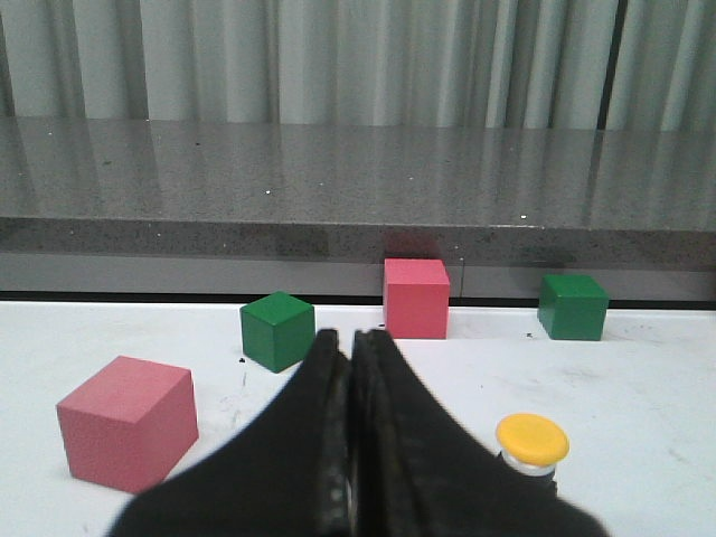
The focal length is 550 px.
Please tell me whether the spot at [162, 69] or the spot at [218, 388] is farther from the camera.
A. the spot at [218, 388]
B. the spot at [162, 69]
B
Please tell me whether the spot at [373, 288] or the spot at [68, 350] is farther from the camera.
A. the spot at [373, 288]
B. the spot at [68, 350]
A
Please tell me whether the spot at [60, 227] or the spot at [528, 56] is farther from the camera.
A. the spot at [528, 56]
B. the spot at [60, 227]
A
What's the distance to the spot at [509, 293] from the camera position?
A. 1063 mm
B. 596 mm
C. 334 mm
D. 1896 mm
B
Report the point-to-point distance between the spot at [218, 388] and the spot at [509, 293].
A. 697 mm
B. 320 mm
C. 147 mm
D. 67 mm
B
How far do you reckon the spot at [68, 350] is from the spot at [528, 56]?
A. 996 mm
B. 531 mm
A
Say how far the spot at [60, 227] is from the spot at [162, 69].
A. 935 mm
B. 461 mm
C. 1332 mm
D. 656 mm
D
